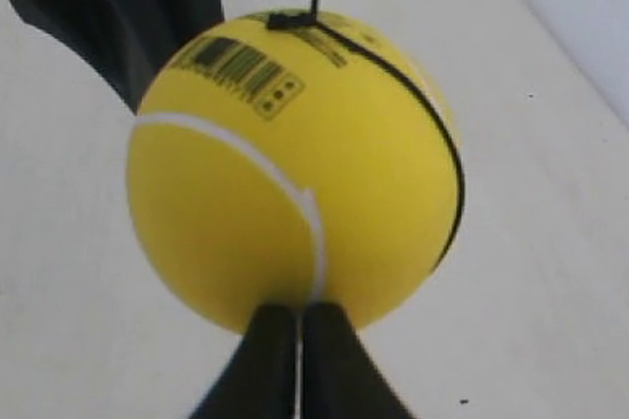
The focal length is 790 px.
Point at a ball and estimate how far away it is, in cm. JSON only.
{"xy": [297, 173], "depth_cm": 11.0}
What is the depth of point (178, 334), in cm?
27.4
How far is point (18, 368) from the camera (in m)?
0.256
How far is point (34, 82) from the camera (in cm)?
38.4
